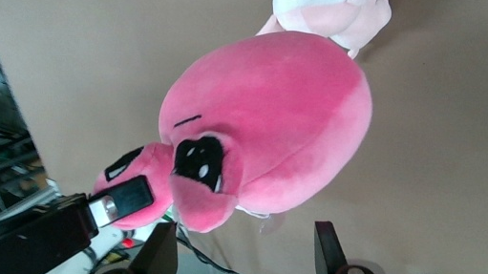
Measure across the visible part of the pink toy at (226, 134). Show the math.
True span ~ 12.6 cm
Edges: (173, 85), (299, 203)
Apparent span = sqrt((299 - 173)**2 + (203 - 85)**2) = 173 px
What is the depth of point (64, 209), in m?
0.243
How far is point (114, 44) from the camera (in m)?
0.899
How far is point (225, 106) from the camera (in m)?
0.241
